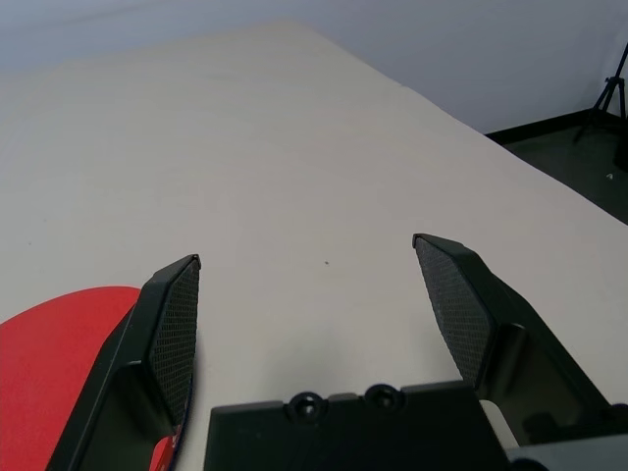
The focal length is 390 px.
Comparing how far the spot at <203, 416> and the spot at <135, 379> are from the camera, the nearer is the spot at <135, 379>.
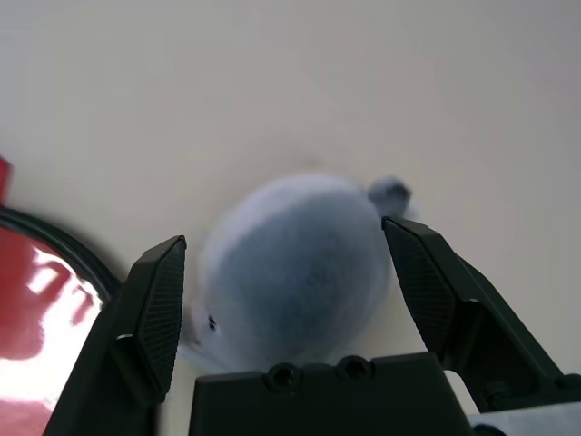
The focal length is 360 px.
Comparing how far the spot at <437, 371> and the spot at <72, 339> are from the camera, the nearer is the spot at <437, 371>.
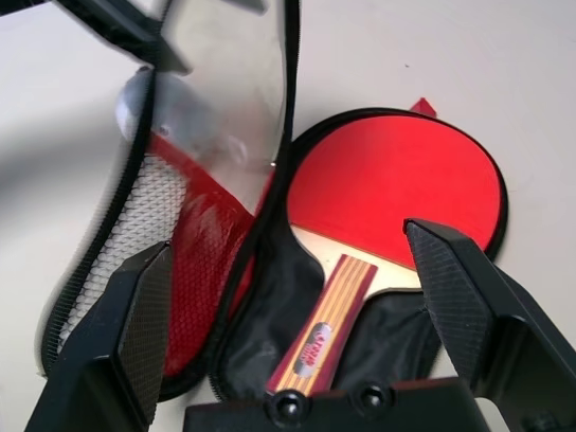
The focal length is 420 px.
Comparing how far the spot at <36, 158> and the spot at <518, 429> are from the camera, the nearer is the spot at <518, 429>.
